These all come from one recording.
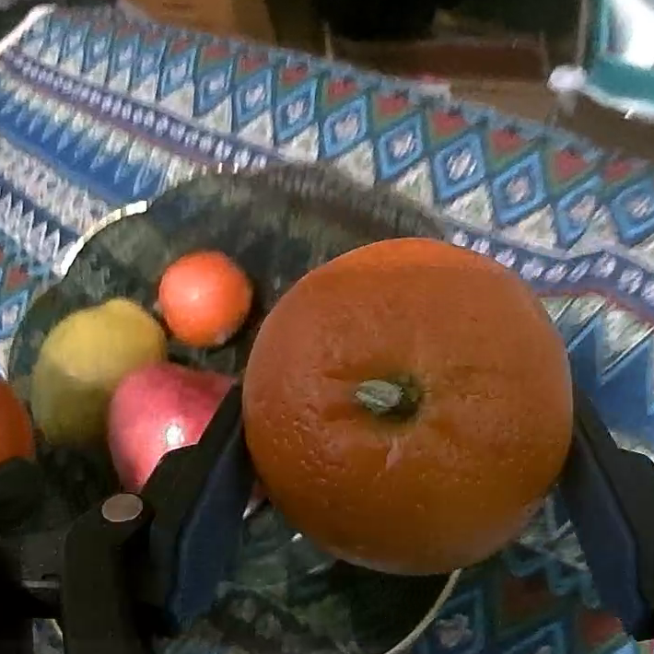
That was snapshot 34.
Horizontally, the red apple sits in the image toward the left.
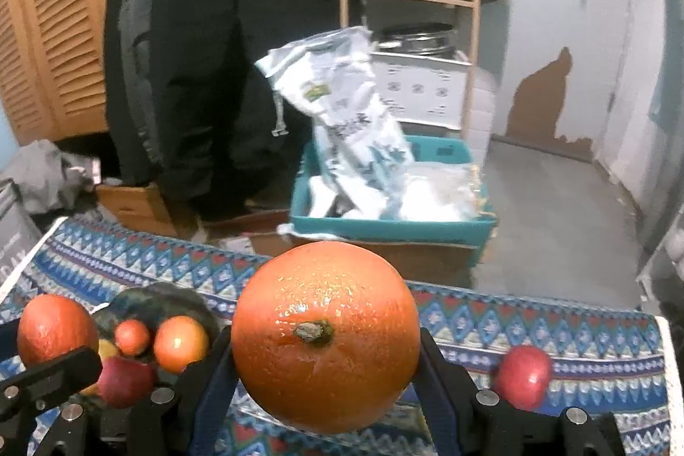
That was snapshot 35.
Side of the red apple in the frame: right.
